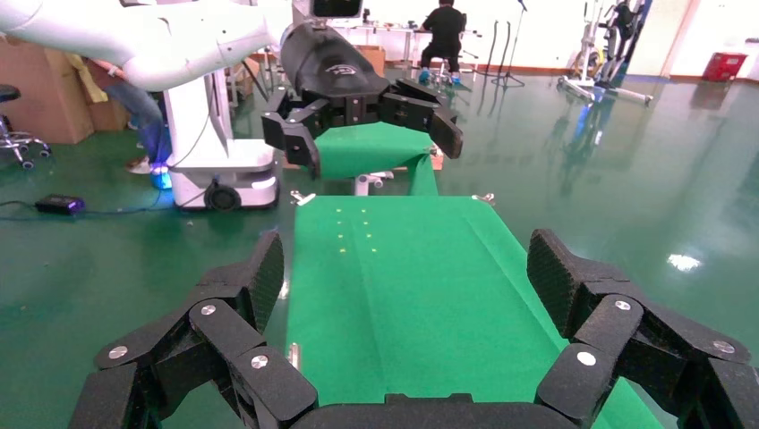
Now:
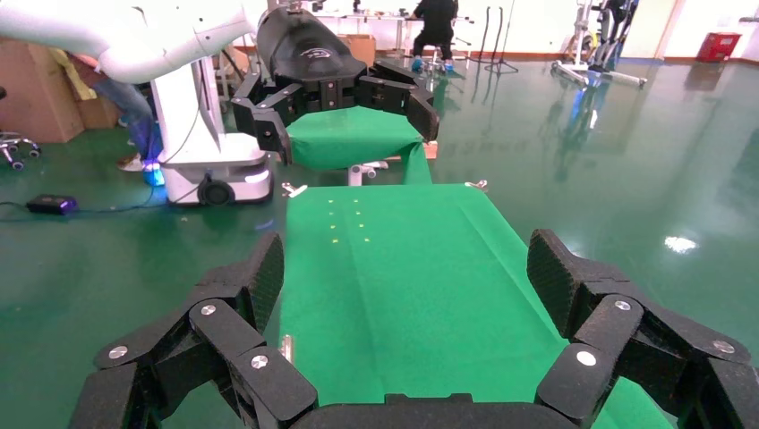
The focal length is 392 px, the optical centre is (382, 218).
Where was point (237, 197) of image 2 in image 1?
[243, 202]
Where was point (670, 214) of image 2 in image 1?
[675, 231]
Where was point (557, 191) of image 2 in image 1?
[561, 206]
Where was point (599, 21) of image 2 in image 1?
[606, 38]
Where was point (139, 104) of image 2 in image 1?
[150, 107]
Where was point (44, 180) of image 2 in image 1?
[53, 180]
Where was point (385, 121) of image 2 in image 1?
[394, 133]
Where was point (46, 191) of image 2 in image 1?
[55, 191]
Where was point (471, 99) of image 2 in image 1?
[477, 112]
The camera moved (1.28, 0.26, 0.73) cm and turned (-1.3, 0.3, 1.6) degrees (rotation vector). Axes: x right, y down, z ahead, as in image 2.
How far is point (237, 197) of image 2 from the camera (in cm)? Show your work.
In image 1: (243, 202)
Lens distortion: small
Without the rotation = (243, 202) rotated by (1.3, -0.3, -1.6) degrees = (240, 197)
Shift in x = 240 - 237 = 3 px, too small to triangulate
Depth ≈ 215.6 cm
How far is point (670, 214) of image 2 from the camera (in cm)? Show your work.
In image 1: (675, 231)
Lens distortion: small
Without the rotation = (675, 231) rotated by (1.3, -0.3, -1.6) degrees = (672, 214)
Shift in x = 672 - 670 = 2 px, too small to triangulate
Depth ≈ 222.6 cm
